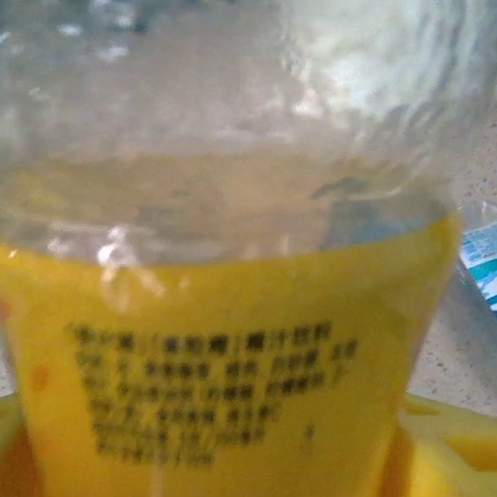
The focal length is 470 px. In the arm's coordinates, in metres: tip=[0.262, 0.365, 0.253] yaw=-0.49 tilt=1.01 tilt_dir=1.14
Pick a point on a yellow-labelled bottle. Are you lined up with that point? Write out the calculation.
Yellow-labelled bottle: pixel (220, 353)
Spot straight below the gripper: (205, 411)
Offset right in the image: about 0.007 m
Offset up in the image: about -0.004 m
Image right, in the arm's axes = (cos(yaw), sin(yaw)) = (cos(-0.49), sin(-0.49)) = (0.882, -0.471)
Image up, in the arm's axes = (-sin(yaw), cos(yaw)) = (0.471, 0.882)
Move = offset right * image right + offset up * image up = 0.007 * (0.882, -0.471) + (-0.004) * (0.471, 0.882) = (0.004, -0.007) m
Goal = tip + move = (0.262, 0.365) + (0.004, -0.007) = (0.266, 0.358) m
Distance to move = sqrt(0.004^2 + (-0.007)^2) = 0.008 m
Lined up (within 0.02 m)? 0.008 < 0.02, so yes
